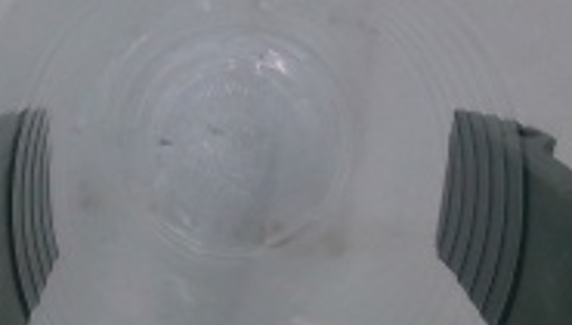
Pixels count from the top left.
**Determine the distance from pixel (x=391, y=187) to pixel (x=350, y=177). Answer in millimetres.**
11 millimetres.

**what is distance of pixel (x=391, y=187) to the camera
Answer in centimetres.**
19.2 centimetres.

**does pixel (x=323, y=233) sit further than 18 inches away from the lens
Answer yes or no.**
No.

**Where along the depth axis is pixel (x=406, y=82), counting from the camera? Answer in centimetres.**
19.9 centimetres.

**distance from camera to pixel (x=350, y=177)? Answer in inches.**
7.6 inches.

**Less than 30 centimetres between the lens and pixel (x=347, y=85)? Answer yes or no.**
Yes.

